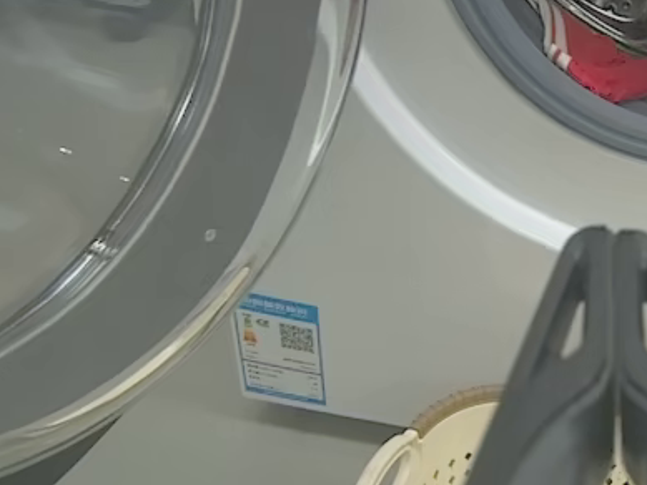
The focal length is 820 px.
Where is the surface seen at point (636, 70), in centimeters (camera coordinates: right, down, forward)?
(18.3, -10.3, 46.3)

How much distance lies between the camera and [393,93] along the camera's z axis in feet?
1.621

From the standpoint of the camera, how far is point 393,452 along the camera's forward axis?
18.20 inches

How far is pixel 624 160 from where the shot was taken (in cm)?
46.1

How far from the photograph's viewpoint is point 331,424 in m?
0.691

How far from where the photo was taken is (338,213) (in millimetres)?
540

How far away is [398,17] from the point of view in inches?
18.40

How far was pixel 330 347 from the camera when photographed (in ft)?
2.012

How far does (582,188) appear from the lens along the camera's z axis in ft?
1.577

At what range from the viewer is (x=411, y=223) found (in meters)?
0.523

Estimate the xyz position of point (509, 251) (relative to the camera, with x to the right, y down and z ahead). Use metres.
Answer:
(0.113, 0.008, 0.505)
